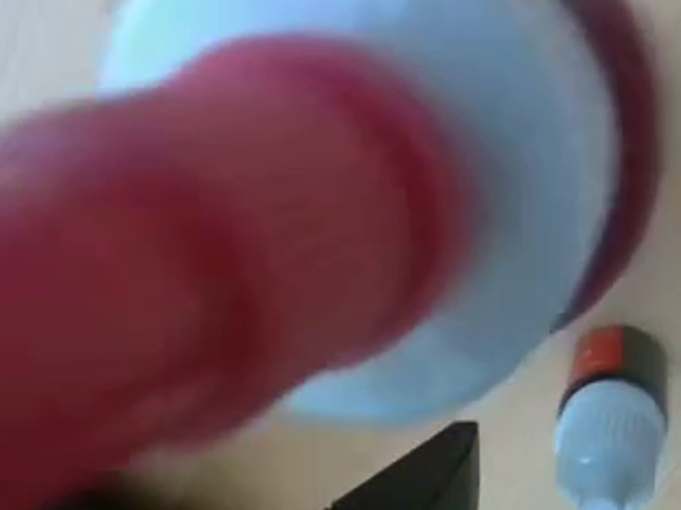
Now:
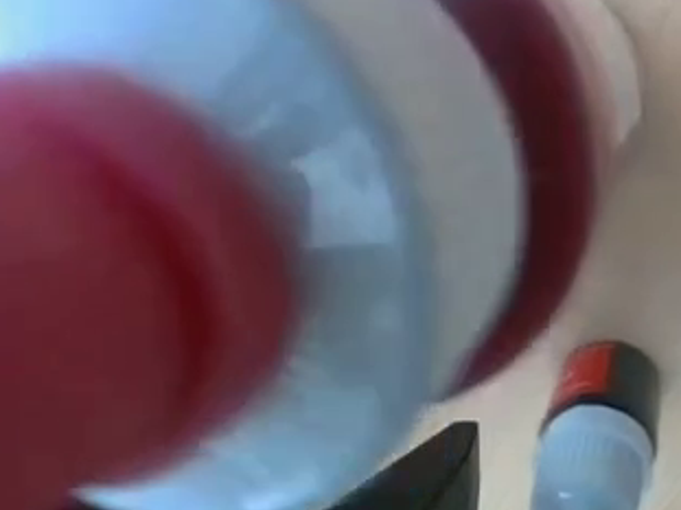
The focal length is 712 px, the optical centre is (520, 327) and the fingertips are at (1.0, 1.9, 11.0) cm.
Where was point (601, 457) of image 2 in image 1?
[619, 426]
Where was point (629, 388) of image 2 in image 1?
[641, 367]
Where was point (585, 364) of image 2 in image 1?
[600, 345]
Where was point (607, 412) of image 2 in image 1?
[623, 387]
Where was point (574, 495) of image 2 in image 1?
[596, 460]
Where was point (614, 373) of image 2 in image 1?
[627, 353]
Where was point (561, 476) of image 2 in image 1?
[582, 443]
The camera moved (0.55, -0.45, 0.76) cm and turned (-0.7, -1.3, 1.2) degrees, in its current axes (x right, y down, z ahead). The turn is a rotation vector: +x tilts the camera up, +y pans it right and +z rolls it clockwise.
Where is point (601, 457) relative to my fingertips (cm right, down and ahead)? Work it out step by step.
In image 1: (619, 426)
Lens distortion: small
With the camera's turn undone = (619, 426) rotated by (0.7, 1.3, -1.2) degrees = (637, 415)
Shift in y = 415 - 457 = -42 px
Pixels from centre = 415 - 327 = 88 px
Depth = (focal length * move down - pixels from centre * move ahead) / shift = (712 * (-0.45) - 88 * 0.76) / (-42) = (-320.4 - 66.88) / (-42) = -387.28 / (-42) = 9.2 cm
Right of the camera = (x - centre x) * depth / focal length = (601 - 520) * 9.2 / 712 = 1.0 cm
Down from the camera = (y - centre y) * depth / focal length = (457 - 327) * 9.2 / 712 = 1.7 cm
From the fingertips = (right, down, depth) - fingertips = (1.0, 1.7, 9.2) - (1.0, 1.9, 11.0) = (0.0, -0.2, -1.8) cm
If I closed now, would that point be between the fingertips? yes
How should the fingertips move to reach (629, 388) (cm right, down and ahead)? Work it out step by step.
In image 1: (641, 367)
Lens distortion: small
With the camera's turn undone = (641, 367) rotated by (0.7, 1.3, -1.2) degrees = (658, 356)
Shift in y = 356 - 388 = -32 px
Pixels from centre = 356 - 327 = 29 px
Depth = (focal length * move down - pixels from centre * move ahead) / shift = (712 * (-0.45) - 29 * 0.76) / (-32) = (-320.4 - 22.04) / (-32) = -342.44 / (-32) = 10.7 cm
Right of the camera = (x - centre x) * depth / focal length = (629 - 520) * 10.7 / 712 = 1.6 cm
Down from the camera = (y - centre y) * depth / focal length = (388 - 327) * 10.7 / 712 = 0.9 cm
From the fingertips = (right, down, depth) - fingertips = (1.6, 0.9, 10.7) - (1.0, 1.9, 11.0) = (0.6, -1.0, -0.3) cm
If I closed now, would that point be between the fingertips? maybe
